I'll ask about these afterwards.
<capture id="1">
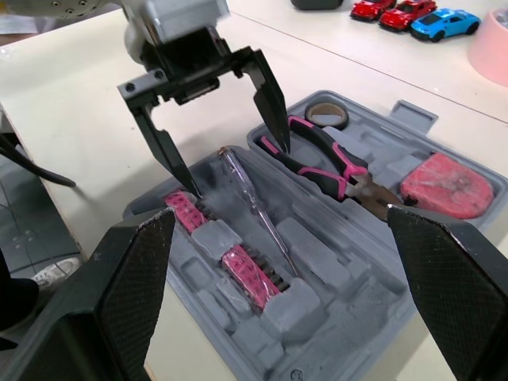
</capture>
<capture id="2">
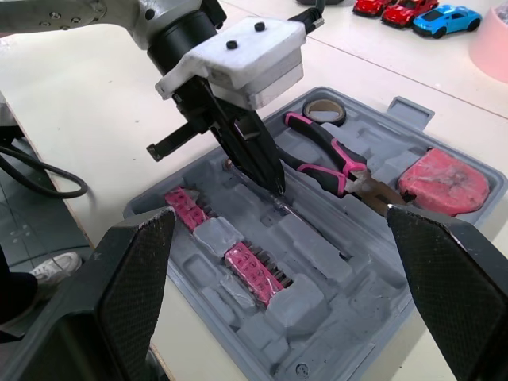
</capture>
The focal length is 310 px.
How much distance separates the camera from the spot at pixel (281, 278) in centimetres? 21.2 centimetres
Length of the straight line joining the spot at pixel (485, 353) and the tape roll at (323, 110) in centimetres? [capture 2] 29.7 centimetres
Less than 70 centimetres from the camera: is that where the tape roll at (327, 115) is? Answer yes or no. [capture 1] yes
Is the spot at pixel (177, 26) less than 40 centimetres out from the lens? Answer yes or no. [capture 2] yes
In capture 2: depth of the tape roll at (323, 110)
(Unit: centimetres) 33.2 centimetres
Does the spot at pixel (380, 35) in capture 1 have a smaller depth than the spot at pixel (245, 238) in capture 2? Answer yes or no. no
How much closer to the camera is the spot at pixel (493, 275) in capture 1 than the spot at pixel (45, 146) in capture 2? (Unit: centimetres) 27.8 centimetres
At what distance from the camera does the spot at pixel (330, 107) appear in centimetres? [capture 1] 33.3 centimetres
